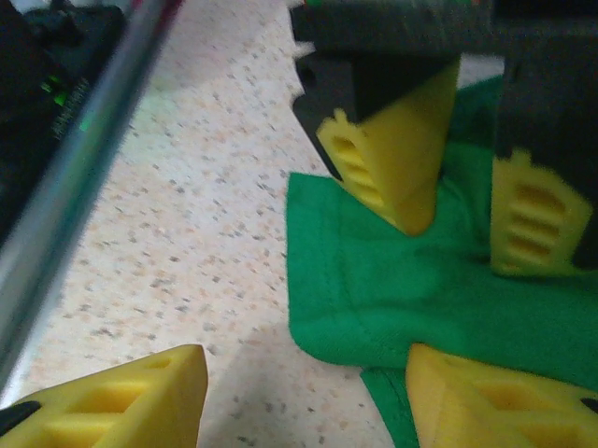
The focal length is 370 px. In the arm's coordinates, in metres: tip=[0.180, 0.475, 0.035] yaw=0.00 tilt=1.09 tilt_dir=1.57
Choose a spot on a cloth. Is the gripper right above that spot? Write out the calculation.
Cloth: at (375, 289)
Spot straight below the gripper: (307, 384)
Offset right in the picture ≈ 0.024 m
Offset up in the picture ≈ 0.029 m
Picture right, in the arm's axes = (cos(yaw), sin(yaw)) = (cos(0.00), sin(0.00)) = (1.000, 0.000)
Picture up, in the arm's axes = (-sin(yaw), cos(yaw)) = (0.000, 1.000)
Move = offset right × picture right + offset up × picture up = 0.024 × (1.000, 0.000) + 0.029 × (0.000, 1.000) = (0.024, 0.029) m
New position = tip + move = (0.180, 0.475) + (0.024, 0.029) = (0.204, 0.504) m
Distance to move = √(0.024² + 0.029²) = 0.038 m
Lined up (within 0.02 m)? 0.038 ≥ 0.02, so no
